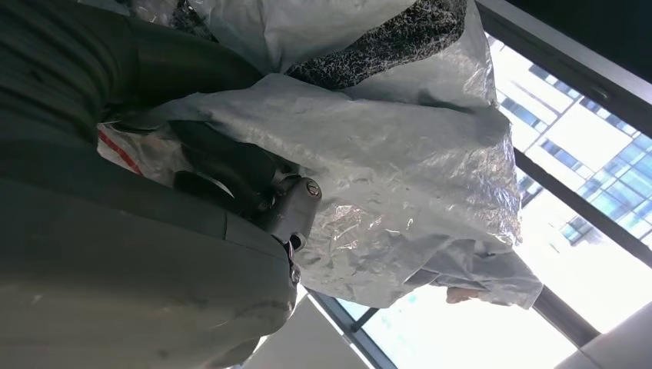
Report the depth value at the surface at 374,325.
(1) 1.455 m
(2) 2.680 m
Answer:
(2) 2.680 m
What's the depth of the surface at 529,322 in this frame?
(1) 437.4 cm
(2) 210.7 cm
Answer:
(2) 210.7 cm
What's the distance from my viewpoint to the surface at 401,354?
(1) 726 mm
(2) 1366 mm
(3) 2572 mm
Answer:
(3) 2572 mm
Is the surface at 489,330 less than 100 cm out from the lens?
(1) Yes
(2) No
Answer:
(2) No
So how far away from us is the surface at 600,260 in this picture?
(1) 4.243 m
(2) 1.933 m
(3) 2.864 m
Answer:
(2) 1.933 m
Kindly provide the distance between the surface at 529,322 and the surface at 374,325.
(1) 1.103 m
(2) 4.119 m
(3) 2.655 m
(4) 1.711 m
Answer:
(1) 1.103 m
